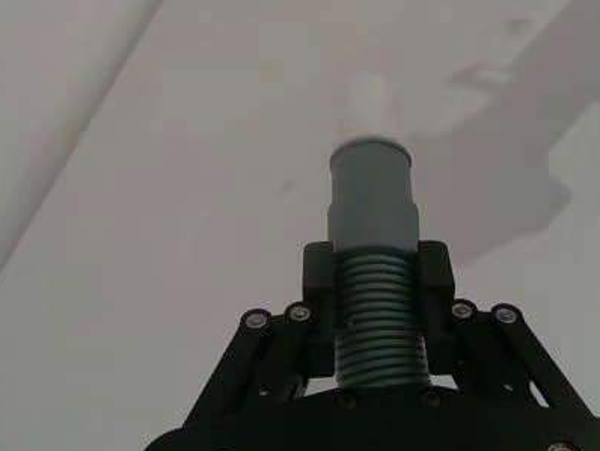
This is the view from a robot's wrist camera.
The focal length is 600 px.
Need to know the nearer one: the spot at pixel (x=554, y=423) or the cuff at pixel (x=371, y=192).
spot at pixel (x=554, y=423)
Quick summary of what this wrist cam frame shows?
A black two-finger gripper around a grey ribbed hose with a smooth end cuff, pointed at a plain pale surface with a shadow on the right.
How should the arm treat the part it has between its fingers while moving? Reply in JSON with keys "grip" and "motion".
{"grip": "firm enough to stop slipping, but don't crush the ribbed section", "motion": "move slowly and avoid kinking or yanking it"}
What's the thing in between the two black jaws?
It's a grey ribbed hose with a smooth end.
